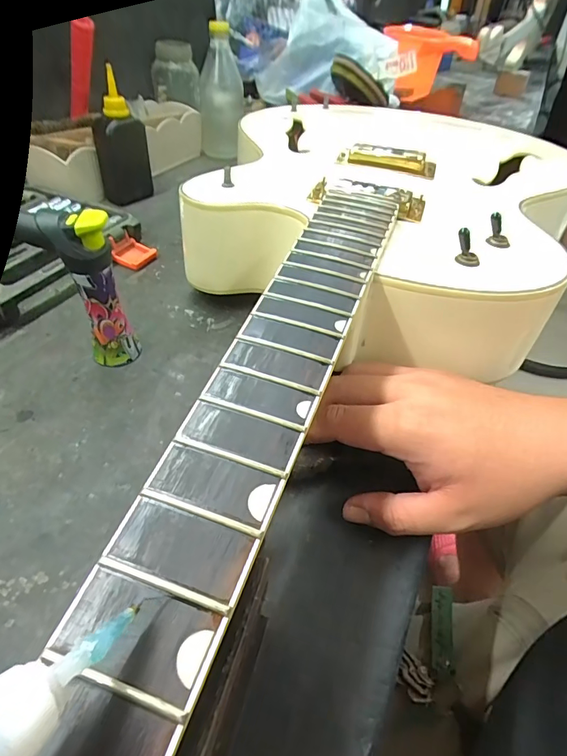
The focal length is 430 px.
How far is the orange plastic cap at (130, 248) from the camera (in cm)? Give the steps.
Endpoints: (109, 237), (152, 262)
True span ≈ 5.3 cm
Apparent span = √((152 - 109)² + (262 - 237)²) = 50 px
Depth = focal length × true span / apparent span = 430 × 5.3 / 50 = 45.6 cm
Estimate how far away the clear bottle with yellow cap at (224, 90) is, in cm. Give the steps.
Endpoints: (221, 21), (221, 160)
True span ≈ 21.8 cm
Apparent span = 160 - 21 = 139 px
Depth = focal length × true span / apparent span = 430 × 21.8 / 139 = 67.4 cm
